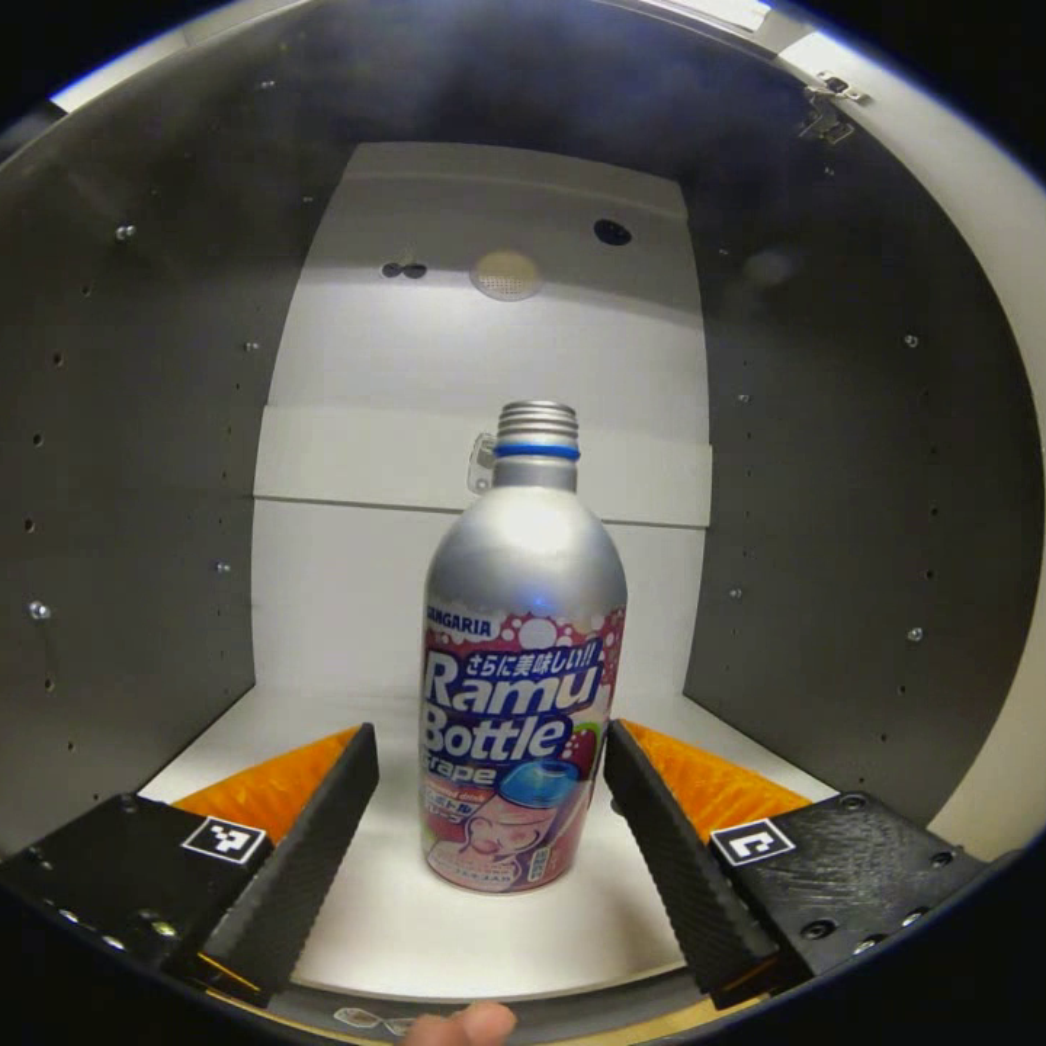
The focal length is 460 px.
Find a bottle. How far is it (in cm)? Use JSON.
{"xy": [526, 576], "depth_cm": 10.5}
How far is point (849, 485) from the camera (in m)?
0.193
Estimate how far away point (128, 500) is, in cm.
14.9
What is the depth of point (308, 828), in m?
0.078
